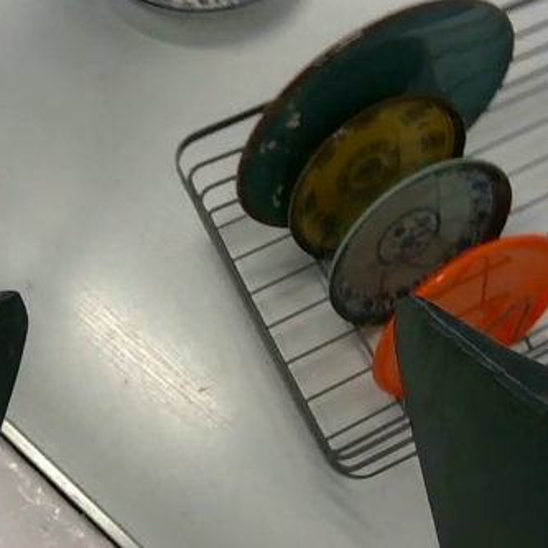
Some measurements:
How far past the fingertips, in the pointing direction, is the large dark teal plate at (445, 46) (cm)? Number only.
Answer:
26.2
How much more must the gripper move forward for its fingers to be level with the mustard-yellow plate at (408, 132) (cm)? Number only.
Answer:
26.1
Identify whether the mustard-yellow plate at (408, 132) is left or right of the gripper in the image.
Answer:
right
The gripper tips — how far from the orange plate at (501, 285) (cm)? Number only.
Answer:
32.7
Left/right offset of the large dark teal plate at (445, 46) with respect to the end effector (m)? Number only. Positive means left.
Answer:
-0.136
